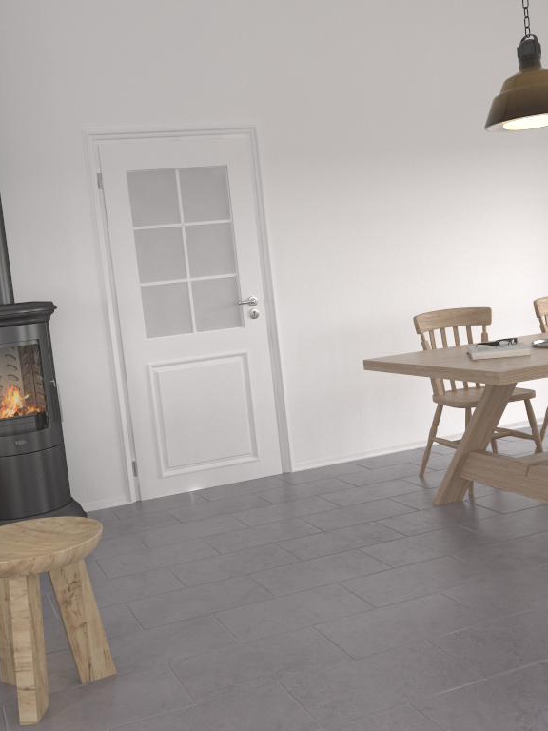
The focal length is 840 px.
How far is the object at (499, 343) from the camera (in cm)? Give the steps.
Opposite edges: (475, 347), (517, 340)
Actual span ≈ 18.0 cm
Apparent span = √((517 - 475)² + (347 - 340)²) = 43 px
Depth = focal length × actual span / apparent span = 840 × 18.0 / 43 = 351.6 cm
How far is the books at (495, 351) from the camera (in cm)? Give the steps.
Opposite edges: (467, 353), (531, 347)
Actual span ≈ 27.2 cm
Apparent span = √((531 - 467)² + (353 - 347)²) = 64 px
Depth = focal length × actual span / apparent span = 840 × 27.2 / 64 = 357.0 cm
